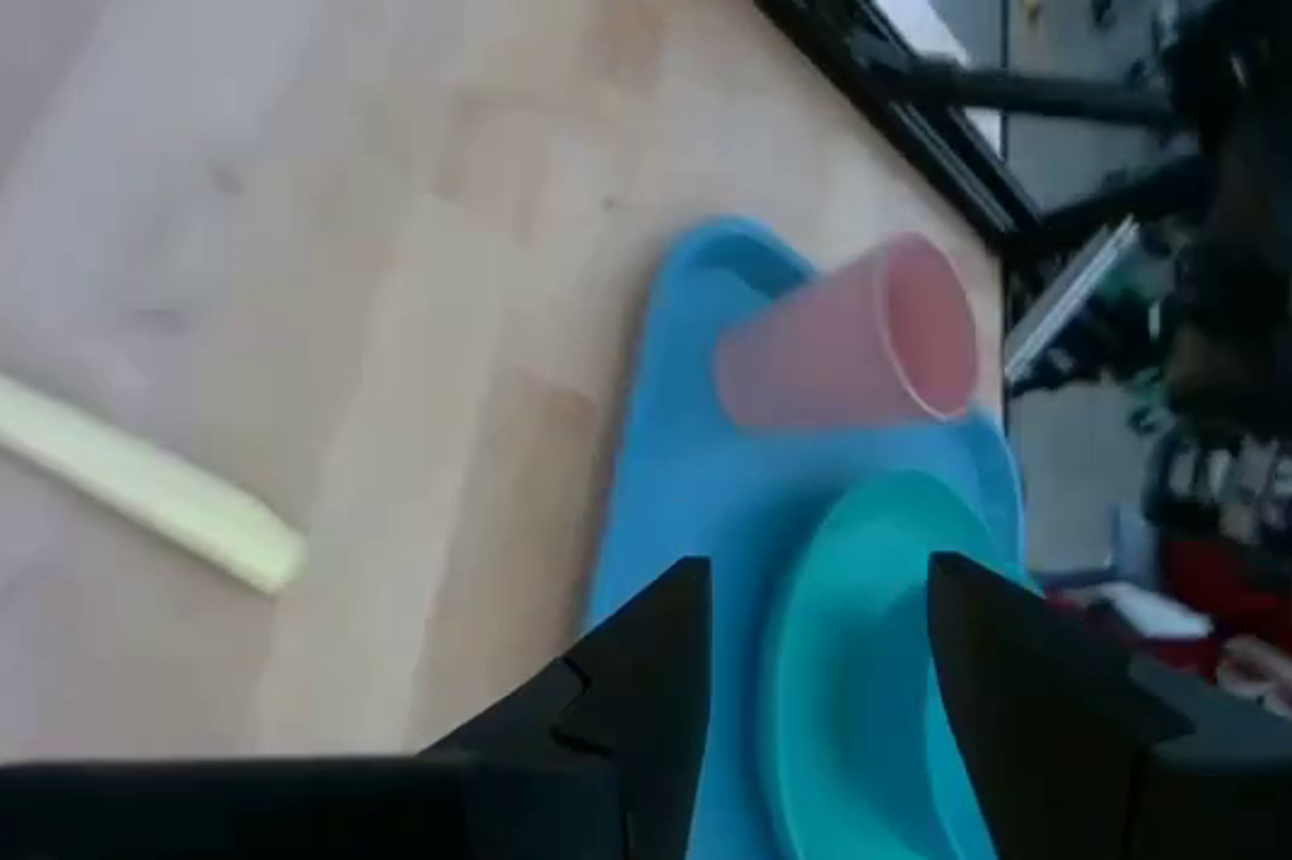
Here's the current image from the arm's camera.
The translucent pink plastic cup @ (x=853, y=339) measures 2.7 in across.
The estimated length of the translucent pink plastic cup @ (x=853, y=339) is 4.5 in.
The translucent pink plastic cup @ (x=853, y=339) has a depth from the camera of 12.6 in.
